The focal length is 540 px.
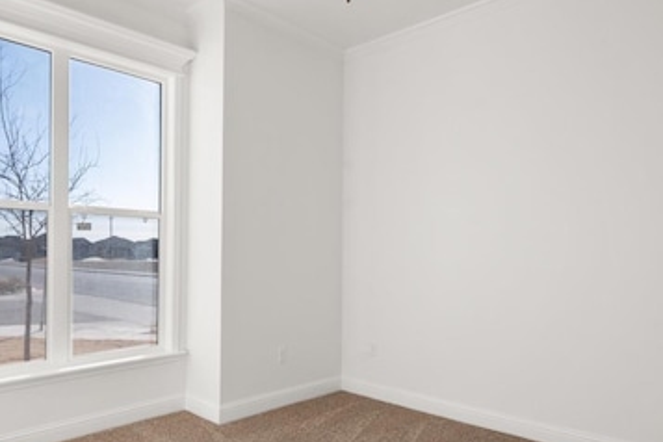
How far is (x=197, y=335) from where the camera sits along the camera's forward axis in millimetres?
3669

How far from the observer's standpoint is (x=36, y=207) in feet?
10.0

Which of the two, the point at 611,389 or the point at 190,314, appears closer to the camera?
the point at 611,389

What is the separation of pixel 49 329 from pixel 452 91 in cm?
307

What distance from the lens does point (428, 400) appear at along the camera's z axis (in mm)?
3909

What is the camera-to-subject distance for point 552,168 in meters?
3.48

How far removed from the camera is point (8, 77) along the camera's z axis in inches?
119

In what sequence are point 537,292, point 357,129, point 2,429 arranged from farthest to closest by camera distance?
point 357,129
point 537,292
point 2,429

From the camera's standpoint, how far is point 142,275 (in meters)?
3.62

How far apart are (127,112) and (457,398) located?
9.79ft

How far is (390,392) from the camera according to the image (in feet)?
13.5

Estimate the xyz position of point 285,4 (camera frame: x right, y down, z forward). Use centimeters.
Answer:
(-33, -145, 377)

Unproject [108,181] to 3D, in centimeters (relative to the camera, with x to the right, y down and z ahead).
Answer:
(-145, -25, 343)

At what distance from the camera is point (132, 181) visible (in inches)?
140

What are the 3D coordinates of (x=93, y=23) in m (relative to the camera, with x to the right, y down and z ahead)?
(-1.44, -1.19, 3.25)

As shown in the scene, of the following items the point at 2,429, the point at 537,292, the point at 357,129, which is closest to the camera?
the point at 2,429

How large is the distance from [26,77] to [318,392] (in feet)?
9.74

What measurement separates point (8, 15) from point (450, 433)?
360 cm

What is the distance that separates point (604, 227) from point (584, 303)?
1.49 ft

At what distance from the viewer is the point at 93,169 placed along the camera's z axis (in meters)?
3.37

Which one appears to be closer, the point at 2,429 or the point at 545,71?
the point at 2,429

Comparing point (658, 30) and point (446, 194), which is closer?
point (658, 30)

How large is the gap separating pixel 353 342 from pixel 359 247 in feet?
2.53
